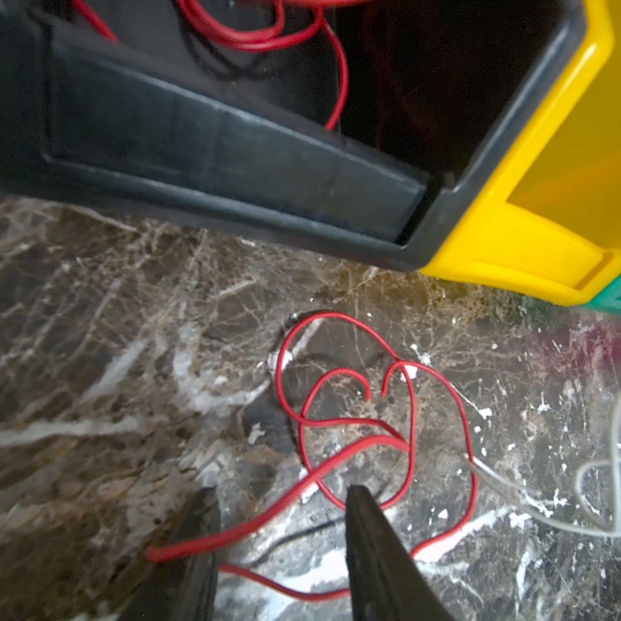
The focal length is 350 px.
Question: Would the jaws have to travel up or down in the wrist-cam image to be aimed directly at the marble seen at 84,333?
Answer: up

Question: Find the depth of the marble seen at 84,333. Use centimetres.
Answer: about 8.9 centimeters

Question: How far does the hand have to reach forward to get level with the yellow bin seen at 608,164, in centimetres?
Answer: about 11.0 centimeters

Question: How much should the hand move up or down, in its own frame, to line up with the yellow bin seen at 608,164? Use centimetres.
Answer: 7.2 centimeters up

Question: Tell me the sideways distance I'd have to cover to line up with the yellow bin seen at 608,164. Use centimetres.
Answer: 15.2 centimeters right

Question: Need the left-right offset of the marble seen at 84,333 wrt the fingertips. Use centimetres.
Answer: 5.1 centimeters left

